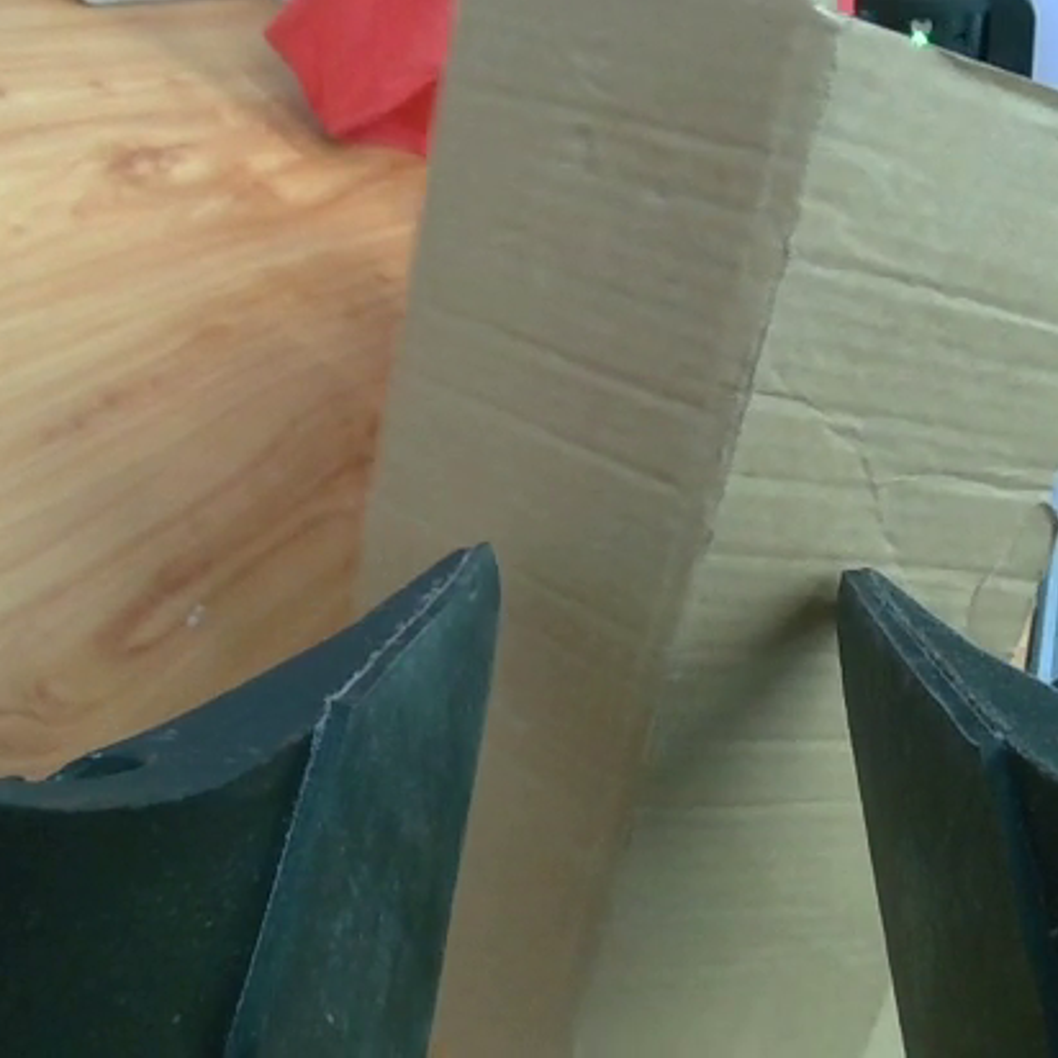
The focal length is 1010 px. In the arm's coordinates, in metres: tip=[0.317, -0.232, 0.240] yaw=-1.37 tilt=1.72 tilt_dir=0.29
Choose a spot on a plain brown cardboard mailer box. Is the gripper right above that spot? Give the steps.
Plain brown cardboard mailer box: pixel (774, 276)
Going straight down, the gripper lands at: (663, 575)
Offset right in the picture: about -0.011 m (measured in the arm's xy plane; from this camera angle, the point appears right of the landing spot)
Offset up in the picture: about 0.010 m
Picture right, in the arm's axes = (cos(yaw), sin(yaw)) = (cos(-1.37), sin(-1.37)) = (0.199, -0.980)
Picture up, in the arm's axes = (-sin(yaw), cos(yaw)) = (0.980, 0.199)
Move = offset right * picture right + offset up * picture up = -0.011 * (0.199, -0.980) + 0.010 * (0.980, 0.199) = (0.008, 0.013) m
Target = tip + move = (0.317, -0.232) + (0.008, 0.013) = (0.325, -0.219) m
Length of the move = sqrt(0.008^2 + 0.013^2) = 0.015 m
Lined up (within 0.02 m)? 0.015 < 0.02, so yes
